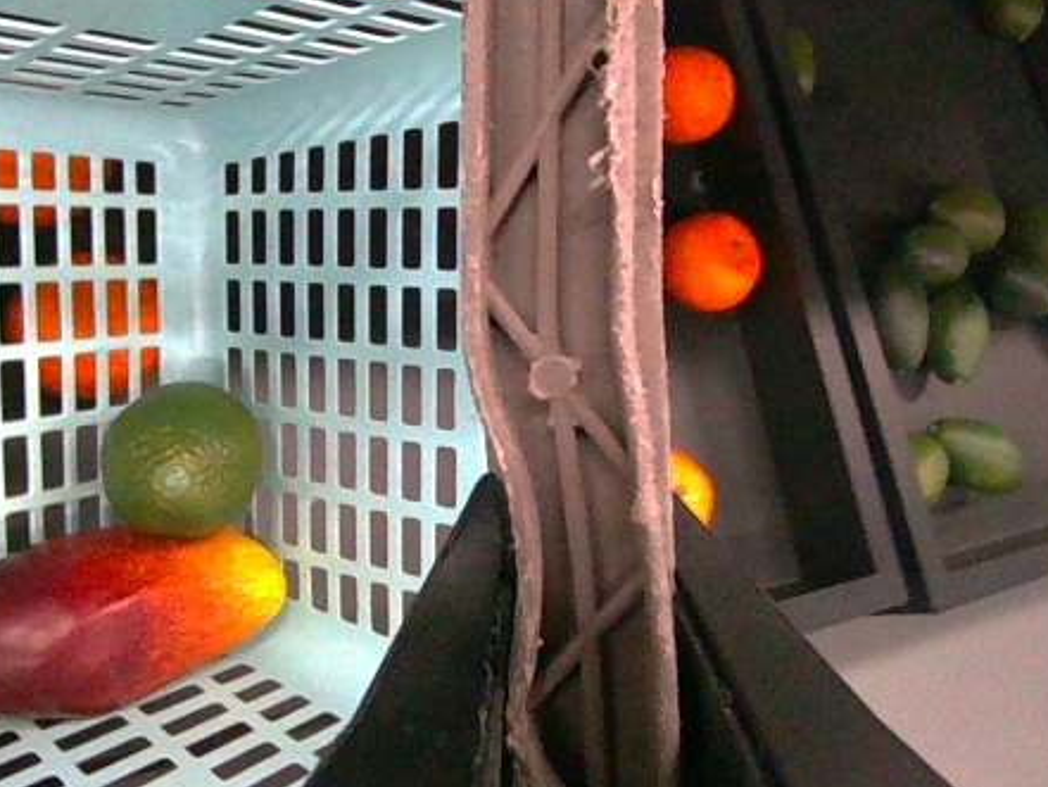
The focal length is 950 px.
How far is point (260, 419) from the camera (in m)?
0.377
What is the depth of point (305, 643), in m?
0.344
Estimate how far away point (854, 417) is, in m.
0.686
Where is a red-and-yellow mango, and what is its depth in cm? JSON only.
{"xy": [103, 616], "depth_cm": 30.2}
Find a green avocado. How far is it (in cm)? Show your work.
Position in the image: (179, 457)
Endpoints: (103, 460), (262, 460)
Size in the image = 262 − 103 = 159 px
True size ≈ 5.5 cm
Depth = focal length × true size / size in the image = 950 × 5.5 / 159 = 32.9 cm
